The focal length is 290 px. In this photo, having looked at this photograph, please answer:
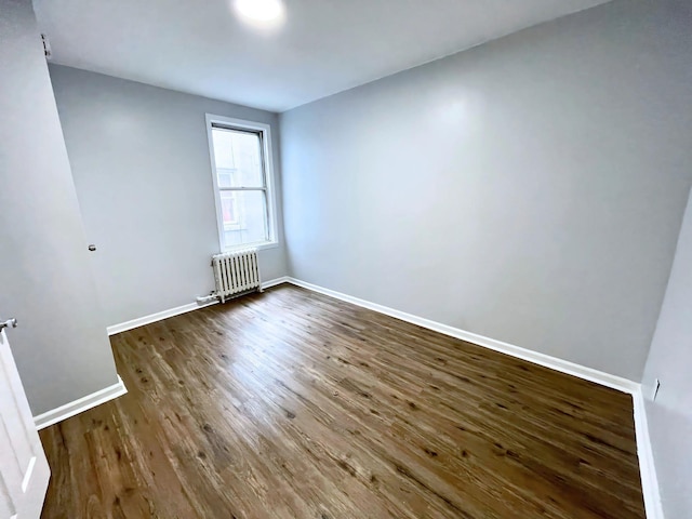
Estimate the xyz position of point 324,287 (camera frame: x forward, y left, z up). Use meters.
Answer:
(4.16, 0.30, -0.40)

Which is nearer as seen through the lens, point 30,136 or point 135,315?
point 30,136

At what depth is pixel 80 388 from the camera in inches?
77.9

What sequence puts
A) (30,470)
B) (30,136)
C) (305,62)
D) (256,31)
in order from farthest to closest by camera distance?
(305,62) > (256,31) > (30,136) > (30,470)

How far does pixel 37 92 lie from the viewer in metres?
1.65

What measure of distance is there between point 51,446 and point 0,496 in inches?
32.2

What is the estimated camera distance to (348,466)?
1525 mm

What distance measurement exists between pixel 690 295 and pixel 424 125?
84.7 inches

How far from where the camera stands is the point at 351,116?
3.30m

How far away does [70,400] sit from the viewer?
1.95m

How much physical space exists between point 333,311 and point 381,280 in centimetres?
69

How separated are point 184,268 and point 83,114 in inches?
68.7

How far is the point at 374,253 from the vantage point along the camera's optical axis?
135 inches

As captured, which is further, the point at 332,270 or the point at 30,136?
the point at 332,270

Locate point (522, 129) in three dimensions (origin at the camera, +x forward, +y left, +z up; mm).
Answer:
(2191, -1333, 983)

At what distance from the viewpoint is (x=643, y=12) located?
168 centimetres

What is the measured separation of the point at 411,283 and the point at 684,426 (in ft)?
7.03

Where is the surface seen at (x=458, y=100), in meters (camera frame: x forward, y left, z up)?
(2.47, -0.96, 1.35)

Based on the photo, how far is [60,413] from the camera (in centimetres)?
191

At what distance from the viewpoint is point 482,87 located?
2.33 metres

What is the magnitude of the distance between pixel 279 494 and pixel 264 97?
3.78m

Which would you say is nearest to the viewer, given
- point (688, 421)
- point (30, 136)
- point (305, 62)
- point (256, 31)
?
point (688, 421)

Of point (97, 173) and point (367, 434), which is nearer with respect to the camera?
point (367, 434)
